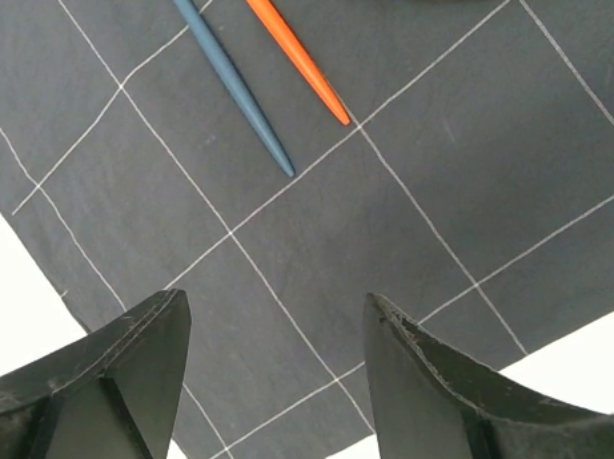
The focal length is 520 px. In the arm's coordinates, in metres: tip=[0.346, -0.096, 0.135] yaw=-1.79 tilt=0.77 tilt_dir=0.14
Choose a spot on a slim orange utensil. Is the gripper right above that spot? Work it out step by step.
Slim orange utensil: pixel (259, 1)
Where the gripper would land: (359, 234)
Offset right in the image ≈ -0.050 m
Offset up in the image ≈ 0.112 m
Image right, in the arm's axes = (cos(yaw), sin(yaw)) = (cos(-1.79), sin(-1.79)) = (-0.217, -0.976)
Image up, in the arm's axes = (-sin(yaw), cos(yaw)) = (0.976, -0.217)
Move = offset right × image right + offset up × image up = -0.050 × (-0.217, -0.976) + 0.112 × (0.976, -0.217) = (0.120, 0.024) m
New position = tip + move = (0.346, -0.096) + (0.120, 0.024) = (0.466, -0.072) m
Distance to move = √(0.120² + 0.024²) = 0.122 m
Lined up (within 0.02 m)? 0.122 ≥ 0.02, so no
